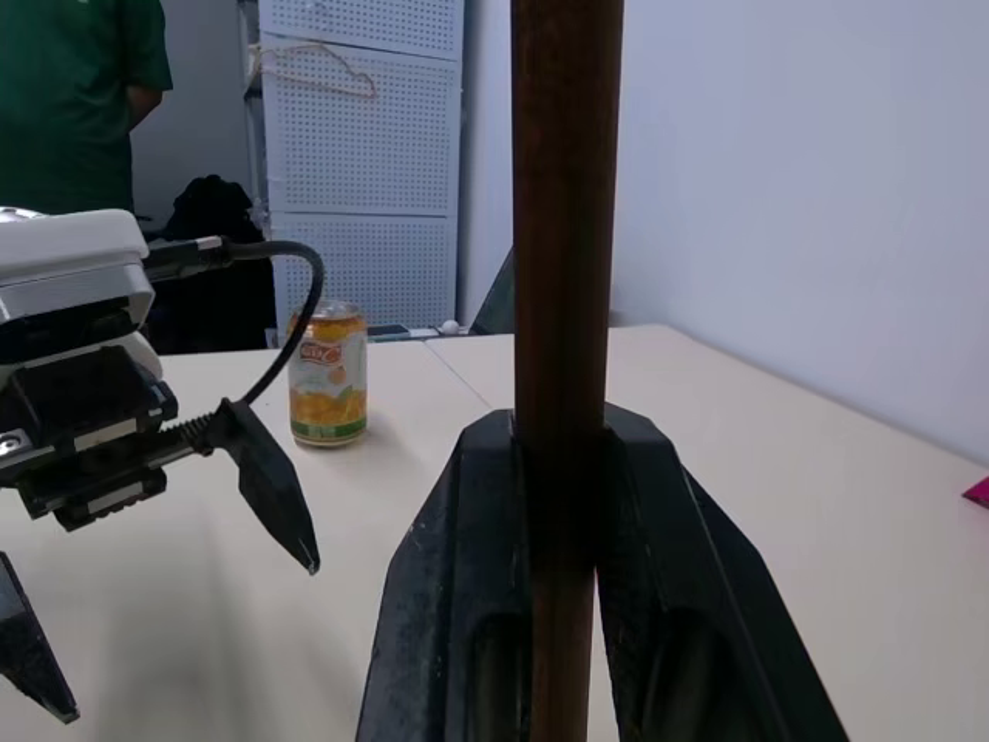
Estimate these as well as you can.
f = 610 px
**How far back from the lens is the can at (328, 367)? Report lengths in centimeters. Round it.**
47 centimeters

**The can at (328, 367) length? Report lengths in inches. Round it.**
4 inches

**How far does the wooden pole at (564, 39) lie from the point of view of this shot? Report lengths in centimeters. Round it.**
7 centimeters

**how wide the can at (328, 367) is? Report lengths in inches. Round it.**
2 inches

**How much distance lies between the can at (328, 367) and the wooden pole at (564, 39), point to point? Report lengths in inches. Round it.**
17 inches

